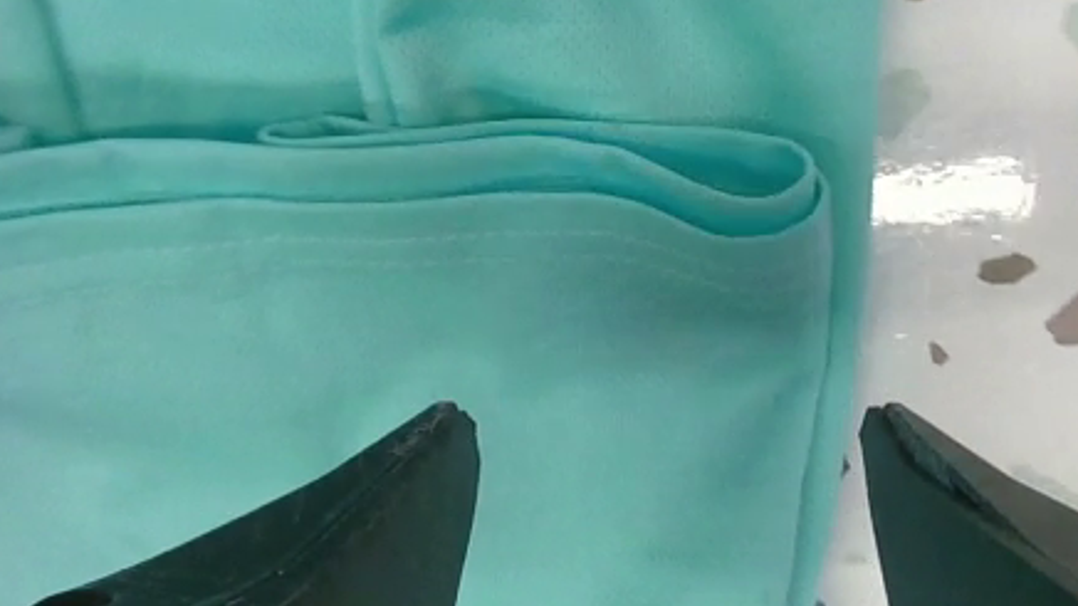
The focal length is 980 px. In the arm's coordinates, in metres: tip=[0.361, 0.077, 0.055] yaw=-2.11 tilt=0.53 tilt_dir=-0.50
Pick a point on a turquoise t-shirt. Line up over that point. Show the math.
Turquoise t-shirt: at (349, 65)
Where the gripper would land: (673, 337)
Gap right in the image ≈ -0.058 m
Gap up in the image ≈ 0.050 m
Image right, in the arm's axes = (cos(yaw), sin(yaw)) = (cos(-2.11), sin(-2.11)) = (-0.513, -0.858)
Image up, in the arm's axes = (-sin(yaw), cos(yaw)) = (0.858, -0.513)
Move = gap right × image right + gap up × image up = -0.058 × (-0.513, -0.858) + 0.050 × (0.858, -0.513) = (0.073, 0.024) m
New position = tip + move = (0.361, 0.077) + (0.073, 0.024) = (0.434, 0.101) m
Length of the move = √(0.073² + 0.024²) = 0.077 m
Already lined up (within 0.02 m)? 0.077 ≥ 0.02, so no
